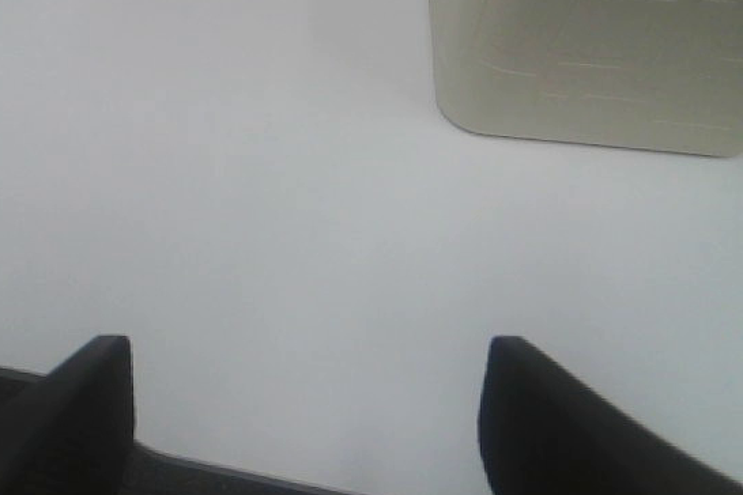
Along the line the hand is pointing, how far ahead of the fingertips does the bin at [581, 41] lie? Tell me briefly.
Answer:
The bin at [581, 41]: 209 mm.
Give the two-axis move, ignoring depth, that centers the gripper on the bin at [581, 41]. Tell me briefly.
Answer:
Slide 127 mm to the right and 32 mm up.
